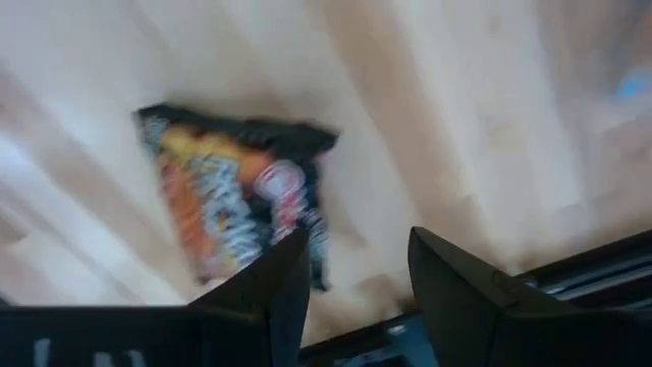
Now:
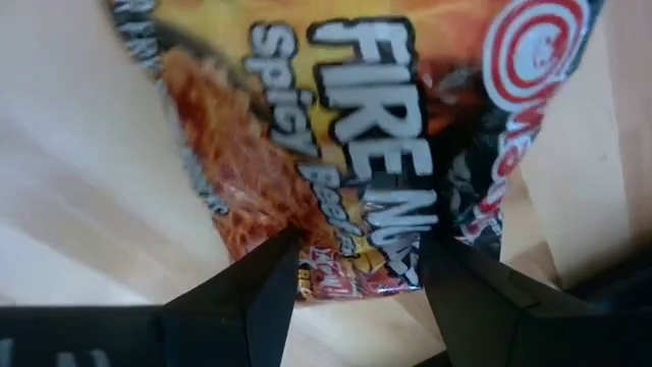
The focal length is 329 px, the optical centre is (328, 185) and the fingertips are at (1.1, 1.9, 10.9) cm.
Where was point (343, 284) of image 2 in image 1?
[226, 271]
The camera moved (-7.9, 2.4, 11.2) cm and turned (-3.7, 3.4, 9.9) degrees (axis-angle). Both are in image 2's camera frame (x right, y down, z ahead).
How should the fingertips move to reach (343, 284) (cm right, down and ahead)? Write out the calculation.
Same point in image 1: (226, 271)
Lens distortion: small
With the camera's turn undone = (226, 271) rotated by (3.7, -3.4, -9.9) degrees = (221, 268)
Shift in x = 221 - 343 = -122 px
Pixels from centre = 221 - 328 = -107 px
Depth = (focal length * move right - pixels from centre * move ahead) / shift = (329 * (-7.9) - (-107) * 11.2) / (-122) = (-2599.1 - (-1198.4)) / (-122) = -1400.7 / (-122) = 11.5 cm
Right of the camera = (x - centre x) * depth / focal length = (343 - 328) * 11.5 / 329 = 0.5 cm
Down from the camera = (y - centre y) * depth / focal length = (284 - 185) * 11.5 / 329 = 3.5 cm
Offset = (right, down, depth) - fingertips = (0.5, 3.5, 11.5) - (1.1, 1.9, 10.9) = (-0.6, 1.6, 0.6) cm
Between the fingers? maybe
